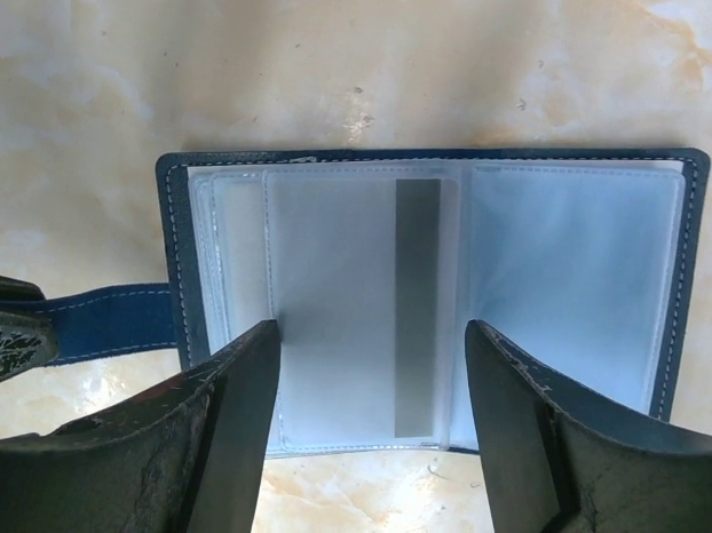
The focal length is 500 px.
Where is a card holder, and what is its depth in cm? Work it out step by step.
Location: (377, 247)
Endpoints: (177, 306), (687, 294)
Size in the image = √((687 - 177)² + (306 - 294)²) = 510 px
Physical size ≈ 16.2 cm
Depth = focal length · physical size / size in the image = 500 · 16.2 / 510 = 15.9 cm
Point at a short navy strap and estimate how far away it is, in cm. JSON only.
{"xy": [113, 320], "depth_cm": 14.3}
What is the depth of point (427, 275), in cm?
15.5
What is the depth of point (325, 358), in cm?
16.3
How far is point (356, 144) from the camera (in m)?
0.15
